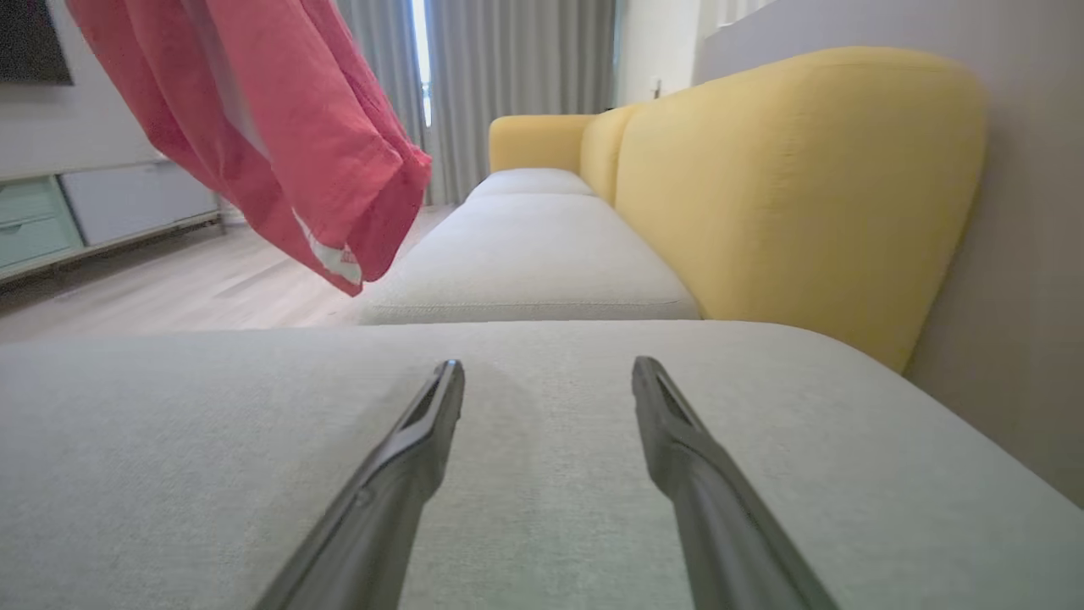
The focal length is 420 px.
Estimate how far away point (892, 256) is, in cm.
54.9
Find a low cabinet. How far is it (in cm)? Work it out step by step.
Pixel: (92, 213)
Opposite edges: (89, 171), (110, 246)
Span in the image = √((110 − 89)² + (246 − 171)²) = 78 px
Actual span ≈ 34.1 cm
Distance = focal length × actual span / span in the image = 420 × 34.1 / 78 = 183.6 cm
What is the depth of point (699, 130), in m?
0.760
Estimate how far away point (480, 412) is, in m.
0.305
